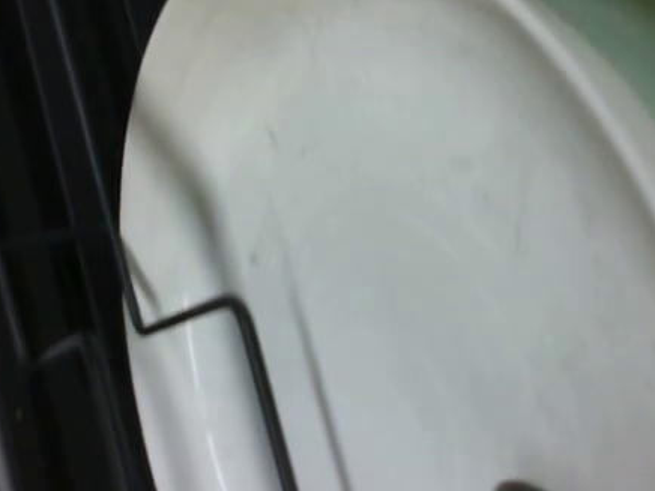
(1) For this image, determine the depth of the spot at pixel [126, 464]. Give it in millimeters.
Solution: Around 272 millimeters
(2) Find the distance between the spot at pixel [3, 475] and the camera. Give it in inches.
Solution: Around 10.0 inches
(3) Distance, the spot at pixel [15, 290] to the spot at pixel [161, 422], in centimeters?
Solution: Around 5.8 centimeters
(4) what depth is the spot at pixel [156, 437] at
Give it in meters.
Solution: Around 0.266 meters
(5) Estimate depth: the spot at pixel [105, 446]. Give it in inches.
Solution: Around 10.7 inches
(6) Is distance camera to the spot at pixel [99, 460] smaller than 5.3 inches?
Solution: Nope
